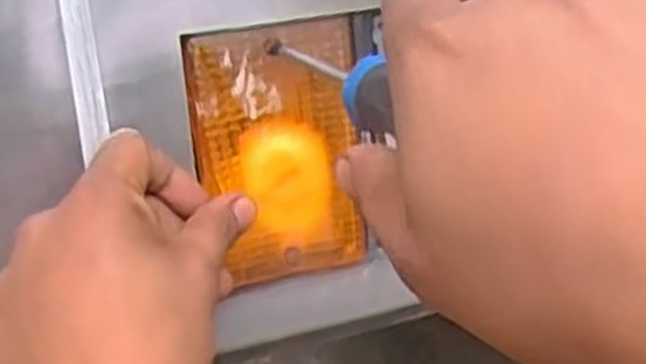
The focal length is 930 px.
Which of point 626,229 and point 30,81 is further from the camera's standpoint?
point 30,81

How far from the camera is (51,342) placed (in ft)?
1.086

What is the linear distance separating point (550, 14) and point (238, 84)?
0.222m

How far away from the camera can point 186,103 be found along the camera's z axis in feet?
1.317

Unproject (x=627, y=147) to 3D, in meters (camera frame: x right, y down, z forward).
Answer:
(0.057, -0.007, 0.174)

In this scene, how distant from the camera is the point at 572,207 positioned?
0.175m

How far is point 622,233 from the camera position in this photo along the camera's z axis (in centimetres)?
16.7

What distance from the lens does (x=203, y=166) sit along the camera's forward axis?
413mm

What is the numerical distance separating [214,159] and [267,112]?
0.032m

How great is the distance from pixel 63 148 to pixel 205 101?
63 millimetres

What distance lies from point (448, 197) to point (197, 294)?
180mm

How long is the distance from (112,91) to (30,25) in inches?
1.63

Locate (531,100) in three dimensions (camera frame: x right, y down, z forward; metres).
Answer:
(0.043, -0.017, 0.190)

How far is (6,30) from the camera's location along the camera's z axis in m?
0.365

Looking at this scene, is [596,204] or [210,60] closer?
[596,204]

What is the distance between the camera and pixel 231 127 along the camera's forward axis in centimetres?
40.9

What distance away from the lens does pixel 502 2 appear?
21.2cm

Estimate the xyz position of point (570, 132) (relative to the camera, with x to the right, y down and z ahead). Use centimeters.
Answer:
(4.8, -1.0, 18.1)

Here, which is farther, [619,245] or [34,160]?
[34,160]

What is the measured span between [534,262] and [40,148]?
25.8 cm

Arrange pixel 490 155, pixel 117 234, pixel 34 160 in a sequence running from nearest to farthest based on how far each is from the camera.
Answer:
pixel 490 155 < pixel 117 234 < pixel 34 160

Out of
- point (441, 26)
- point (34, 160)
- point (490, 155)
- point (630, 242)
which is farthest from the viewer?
point (34, 160)

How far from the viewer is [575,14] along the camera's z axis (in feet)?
0.664
